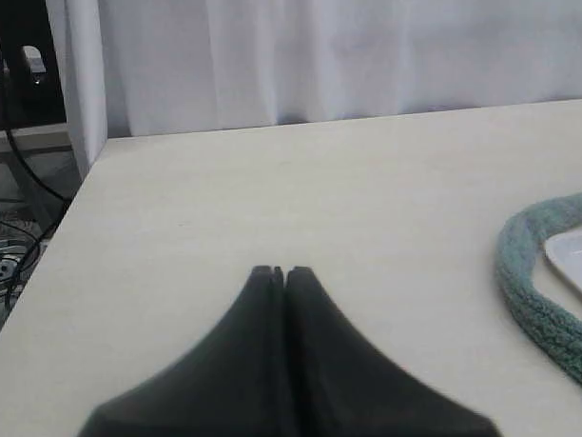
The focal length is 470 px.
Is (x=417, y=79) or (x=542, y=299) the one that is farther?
(x=417, y=79)

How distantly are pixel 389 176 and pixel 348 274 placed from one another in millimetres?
181

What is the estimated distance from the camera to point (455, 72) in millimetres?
676

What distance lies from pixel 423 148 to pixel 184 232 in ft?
1.07

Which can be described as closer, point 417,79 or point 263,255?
point 263,255

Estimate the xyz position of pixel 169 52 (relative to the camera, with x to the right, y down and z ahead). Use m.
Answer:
(-0.171, -0.233, 0.651)

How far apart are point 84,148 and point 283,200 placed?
1.193 ft

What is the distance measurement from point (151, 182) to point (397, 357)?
381 mm

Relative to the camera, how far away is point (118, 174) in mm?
615

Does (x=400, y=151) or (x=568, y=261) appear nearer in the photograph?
(x=568, y=261)

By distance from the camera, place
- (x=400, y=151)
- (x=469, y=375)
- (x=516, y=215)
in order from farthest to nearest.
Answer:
(x=400, y=151), (x=516, y=215), (x=469, y=375)

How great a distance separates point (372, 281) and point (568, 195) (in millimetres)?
248

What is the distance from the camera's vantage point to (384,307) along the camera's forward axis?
38.7 centimetres

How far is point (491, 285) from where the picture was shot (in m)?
0.40

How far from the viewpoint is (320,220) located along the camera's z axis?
1.616 feet

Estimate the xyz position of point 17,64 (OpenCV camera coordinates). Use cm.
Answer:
(-46.9, -26.4, 79.8)

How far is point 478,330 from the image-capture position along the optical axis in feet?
1.18

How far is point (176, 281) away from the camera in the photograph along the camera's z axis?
1.418ft

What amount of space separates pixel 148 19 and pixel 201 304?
0.42 meters

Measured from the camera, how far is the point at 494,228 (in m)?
0.46

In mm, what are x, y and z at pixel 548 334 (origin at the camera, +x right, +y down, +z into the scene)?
(185, 83, 345)

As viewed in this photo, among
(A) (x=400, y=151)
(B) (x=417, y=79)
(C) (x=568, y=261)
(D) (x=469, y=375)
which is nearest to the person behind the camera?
(D) (x=469, y=375)

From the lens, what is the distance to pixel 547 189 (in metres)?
0.51
